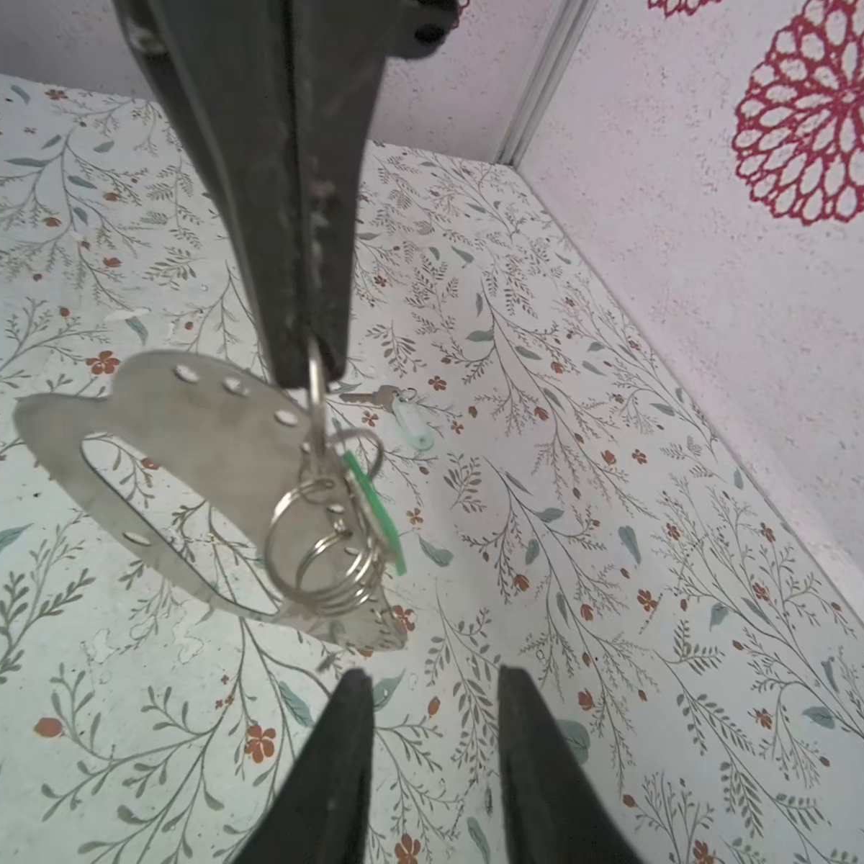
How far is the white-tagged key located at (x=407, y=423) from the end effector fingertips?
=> 30.1 cm.
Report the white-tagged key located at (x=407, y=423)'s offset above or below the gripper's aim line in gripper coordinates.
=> Down: 9.1 cm.
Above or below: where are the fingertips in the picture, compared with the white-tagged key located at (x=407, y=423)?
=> Below.
